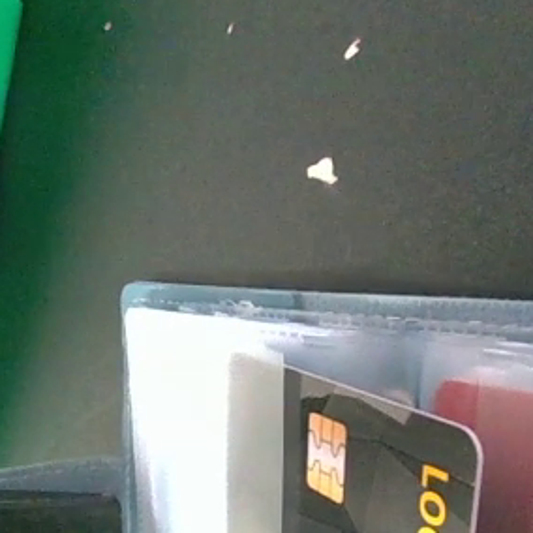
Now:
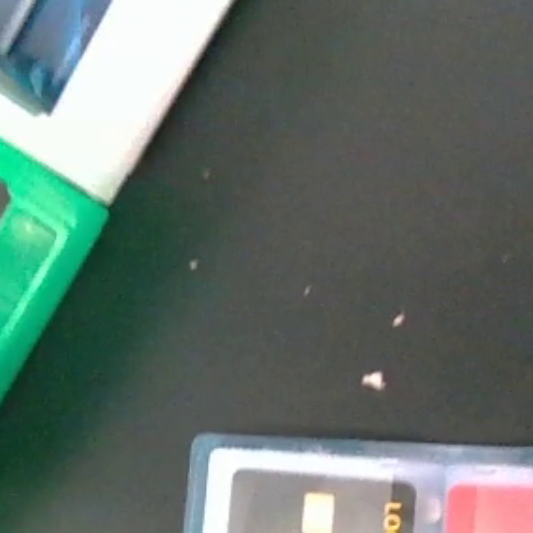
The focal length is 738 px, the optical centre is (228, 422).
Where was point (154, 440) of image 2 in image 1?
[101, 294]
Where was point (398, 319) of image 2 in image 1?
[351, 49]
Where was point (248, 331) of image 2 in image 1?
[172, 117]
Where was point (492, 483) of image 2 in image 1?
[471, 366]
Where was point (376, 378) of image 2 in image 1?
[325, 169]
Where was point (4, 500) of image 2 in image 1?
[1, 373]
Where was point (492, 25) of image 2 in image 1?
out of view
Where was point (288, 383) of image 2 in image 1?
[220, 195]
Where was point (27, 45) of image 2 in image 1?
out of view
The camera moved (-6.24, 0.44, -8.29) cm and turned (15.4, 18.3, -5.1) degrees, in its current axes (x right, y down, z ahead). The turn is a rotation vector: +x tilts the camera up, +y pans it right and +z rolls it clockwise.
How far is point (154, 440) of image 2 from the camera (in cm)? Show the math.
In image 1: (101, 294)
Lens distortion: small
Corrected for the turn = (101, 294) rotated by (-15.4, -18.3, 5.1) degrees = (-158, 469)
Disparity in x = -158 − 154 = -312 px
Pixels from centre = -158 − 228 = -386 px
Depth = (focal length × move right − pixels from centre × move ahead) / disparity = (738 × (-6.24) − (-386) × (-8.29)) / (-312) = (-4605.12 − 3199.94) / (-312) = -7805.06 / (-312) = 25.0 cm
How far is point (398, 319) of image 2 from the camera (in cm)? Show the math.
In image 1: (351, 49)
Lens distortion: small
Corrected for the turn = (351, 49) rotated by (-15.4, -18.3, 5.1) degrees = (133, 277)
Disparity in x = 133 − 398 = -265 px
Pixels from centre = 133 − 228 = -95 px
Depth = (focal length × move right − pixels from centre × move ahead) / disparity = (738 × (-6.24) − (-95) × (-8.29)) / (-265) = (-4605.12 − 787.55) / (-265) = -5392.67 / (-265) = 20.3 cm
